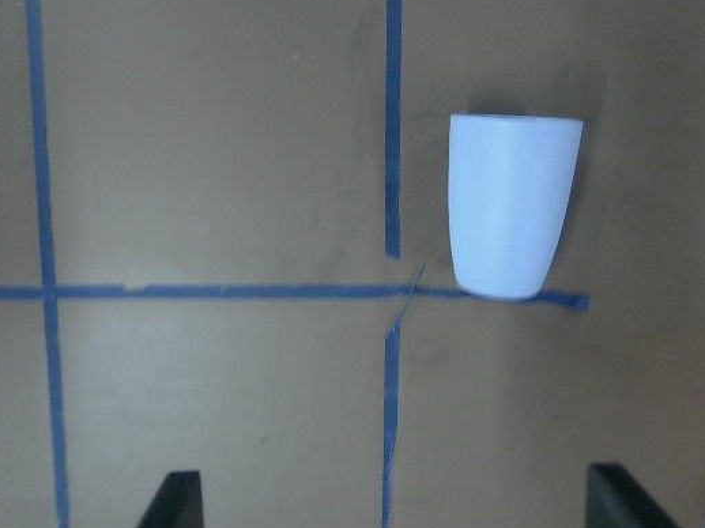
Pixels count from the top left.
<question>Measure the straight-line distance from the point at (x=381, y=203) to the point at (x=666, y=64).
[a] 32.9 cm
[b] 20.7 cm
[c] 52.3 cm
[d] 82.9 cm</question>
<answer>b</answer>
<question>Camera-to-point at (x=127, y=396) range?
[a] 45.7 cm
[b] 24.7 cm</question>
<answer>a</answer>
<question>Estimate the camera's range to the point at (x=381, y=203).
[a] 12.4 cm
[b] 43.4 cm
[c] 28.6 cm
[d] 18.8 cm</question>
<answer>b</answer>
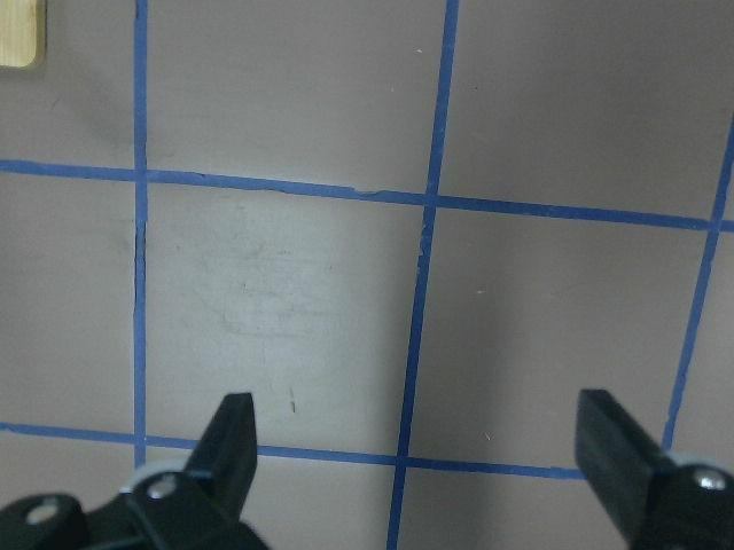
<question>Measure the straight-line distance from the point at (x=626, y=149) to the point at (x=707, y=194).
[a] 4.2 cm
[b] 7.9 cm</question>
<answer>b</answer>
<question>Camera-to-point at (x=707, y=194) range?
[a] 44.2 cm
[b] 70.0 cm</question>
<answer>a</answer>
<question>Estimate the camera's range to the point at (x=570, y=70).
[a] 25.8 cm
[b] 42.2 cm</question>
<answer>b</answer>
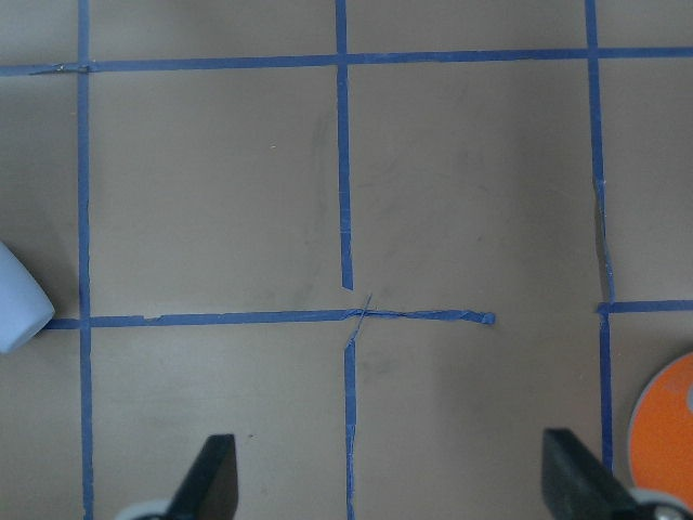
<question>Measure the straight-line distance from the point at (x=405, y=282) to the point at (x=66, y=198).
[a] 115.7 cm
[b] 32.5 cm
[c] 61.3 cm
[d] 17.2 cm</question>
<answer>b</answer>
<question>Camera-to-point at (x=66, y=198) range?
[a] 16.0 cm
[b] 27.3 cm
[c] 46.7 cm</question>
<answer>c</answer>
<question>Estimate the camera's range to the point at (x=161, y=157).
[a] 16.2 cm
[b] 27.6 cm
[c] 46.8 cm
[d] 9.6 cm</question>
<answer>c</answer>
